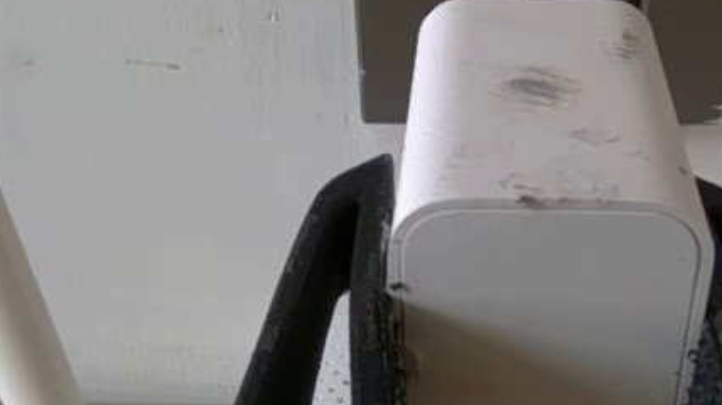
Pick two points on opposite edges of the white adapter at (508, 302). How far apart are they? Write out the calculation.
Physical span ≈ 2.9 cm
Endpoints: (400, 302), (705, 302)
Apparent span = 705 - 400 = 305 px
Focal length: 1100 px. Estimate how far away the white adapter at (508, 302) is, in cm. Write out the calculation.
Distance = focal length · physical span / apparent span = 1100 · 2.9 / 305 = 10.5 cm
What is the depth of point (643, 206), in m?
0.098
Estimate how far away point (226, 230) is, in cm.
27.8
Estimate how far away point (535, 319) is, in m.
0.104
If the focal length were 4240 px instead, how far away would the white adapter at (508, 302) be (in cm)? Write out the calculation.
Distance = focal length · physical span / apparent span = 4240 · 2.9 / 305 = 40.3 cm
